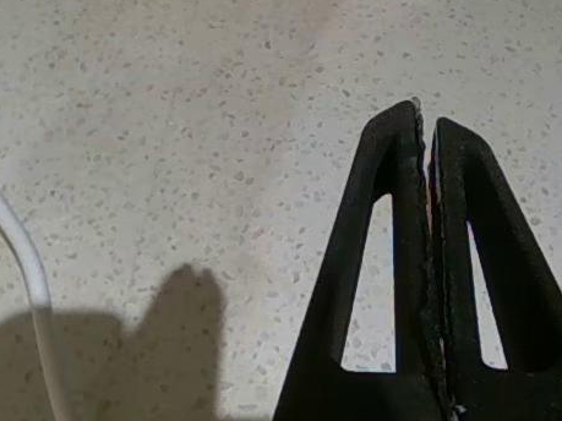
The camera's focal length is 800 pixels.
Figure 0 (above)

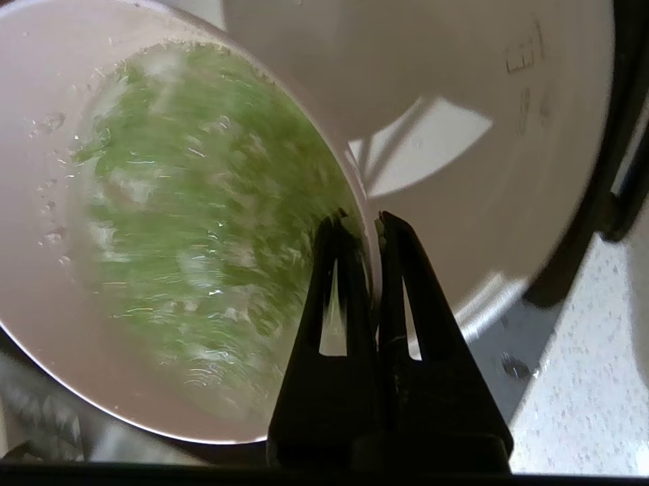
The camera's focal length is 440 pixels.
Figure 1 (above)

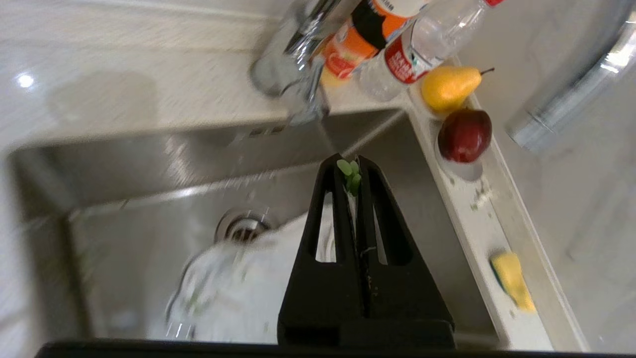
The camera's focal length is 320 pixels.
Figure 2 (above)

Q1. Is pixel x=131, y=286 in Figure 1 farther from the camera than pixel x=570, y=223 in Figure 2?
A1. no

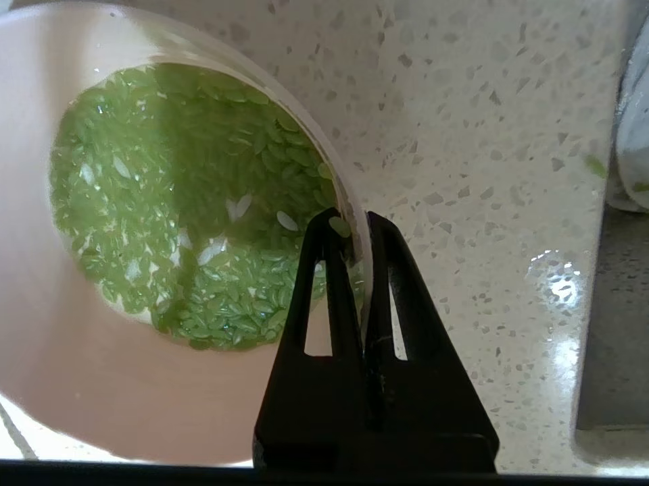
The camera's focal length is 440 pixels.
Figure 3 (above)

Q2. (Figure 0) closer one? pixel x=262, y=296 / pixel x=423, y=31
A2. pixel x=262, y=296

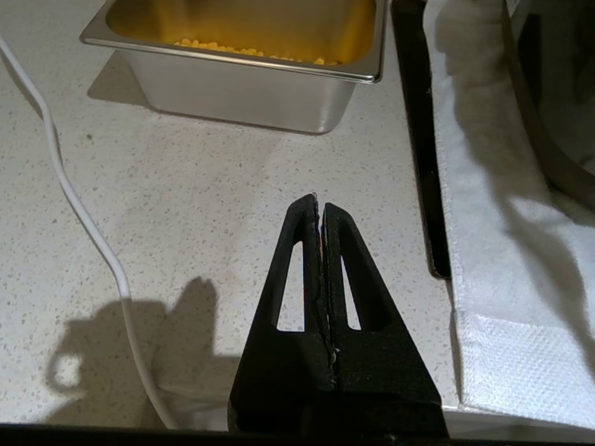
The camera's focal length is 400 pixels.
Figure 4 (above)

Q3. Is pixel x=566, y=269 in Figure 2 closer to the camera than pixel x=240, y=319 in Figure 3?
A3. no

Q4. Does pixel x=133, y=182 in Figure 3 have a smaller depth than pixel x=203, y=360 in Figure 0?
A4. yes

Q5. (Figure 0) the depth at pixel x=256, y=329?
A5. 12.2 inches

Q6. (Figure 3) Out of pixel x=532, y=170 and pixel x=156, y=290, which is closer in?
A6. pixel x=532, y=170

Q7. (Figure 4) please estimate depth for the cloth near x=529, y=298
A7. 12.8 inches

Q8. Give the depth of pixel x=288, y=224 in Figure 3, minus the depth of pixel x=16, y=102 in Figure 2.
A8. -4.7 inches

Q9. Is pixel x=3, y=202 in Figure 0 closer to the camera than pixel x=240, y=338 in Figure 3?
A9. no

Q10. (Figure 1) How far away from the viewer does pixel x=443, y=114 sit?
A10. 10.1 inches

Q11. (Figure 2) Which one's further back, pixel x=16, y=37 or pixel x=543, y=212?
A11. pixel x=543, y=212

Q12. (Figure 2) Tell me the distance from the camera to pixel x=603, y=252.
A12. 18.2 inches

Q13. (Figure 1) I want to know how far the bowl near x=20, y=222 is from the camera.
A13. 6.8 inches

